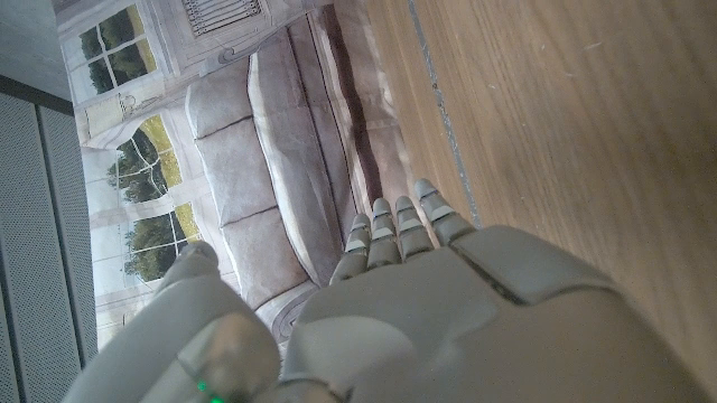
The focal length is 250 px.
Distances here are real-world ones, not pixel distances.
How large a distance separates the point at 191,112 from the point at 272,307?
435 mm

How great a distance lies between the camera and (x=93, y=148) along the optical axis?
2.143 ft

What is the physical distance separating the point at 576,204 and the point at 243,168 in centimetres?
55.9

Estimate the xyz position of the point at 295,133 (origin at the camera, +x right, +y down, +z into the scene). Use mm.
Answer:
(-125, -146, 544)

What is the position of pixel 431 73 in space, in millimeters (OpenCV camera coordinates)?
(96, -149, 304)

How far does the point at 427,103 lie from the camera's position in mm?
348

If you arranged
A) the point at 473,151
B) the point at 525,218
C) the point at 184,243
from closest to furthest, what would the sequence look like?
the point at 525,218, the point at 473,151, the point at 184,243

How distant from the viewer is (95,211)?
639mm

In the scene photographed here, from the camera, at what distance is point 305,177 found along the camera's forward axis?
0.540 meters

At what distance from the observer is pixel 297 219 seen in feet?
1.764

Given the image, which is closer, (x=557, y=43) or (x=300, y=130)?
(x=557, y=43)

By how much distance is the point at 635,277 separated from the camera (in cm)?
12.0

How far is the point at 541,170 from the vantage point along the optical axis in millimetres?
163

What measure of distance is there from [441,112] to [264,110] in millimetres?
392

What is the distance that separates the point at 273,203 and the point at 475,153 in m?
0.413

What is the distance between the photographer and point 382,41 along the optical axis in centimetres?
51.4

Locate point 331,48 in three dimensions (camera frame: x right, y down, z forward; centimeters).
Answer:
(-5.0, -33.1, 57.0)

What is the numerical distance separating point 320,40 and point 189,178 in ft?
1.363

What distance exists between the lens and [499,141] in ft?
0.664

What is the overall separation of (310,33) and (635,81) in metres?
0.603

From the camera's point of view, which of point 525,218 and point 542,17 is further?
point 525,218

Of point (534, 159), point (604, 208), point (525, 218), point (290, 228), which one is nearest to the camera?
point (604, 208)

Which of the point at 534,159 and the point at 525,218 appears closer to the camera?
the point at 534,159
